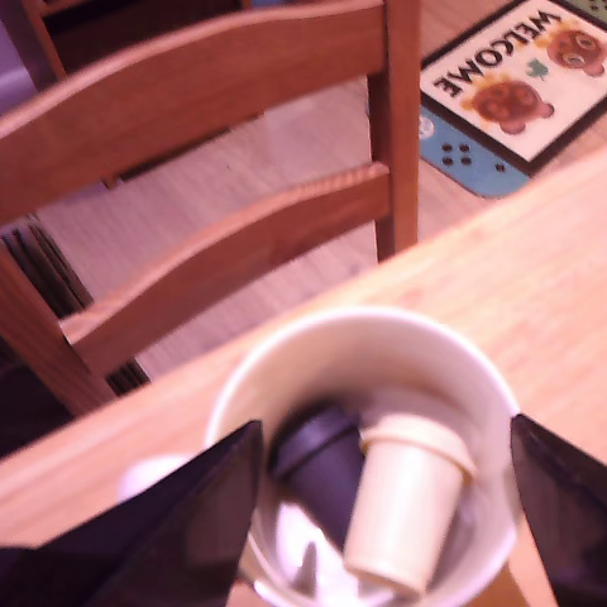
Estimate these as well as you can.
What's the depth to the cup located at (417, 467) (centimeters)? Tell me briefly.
In camera coordinates, the cup located at (417, 467) has a depth of 15.7 centimeters.
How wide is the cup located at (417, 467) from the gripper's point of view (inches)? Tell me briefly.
The real width of the cup located at (417, 467) is roughly 1.0 inches.
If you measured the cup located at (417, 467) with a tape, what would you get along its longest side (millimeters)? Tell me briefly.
The longest measurement of the cup located at (417, 467) is around 45 millimeters.
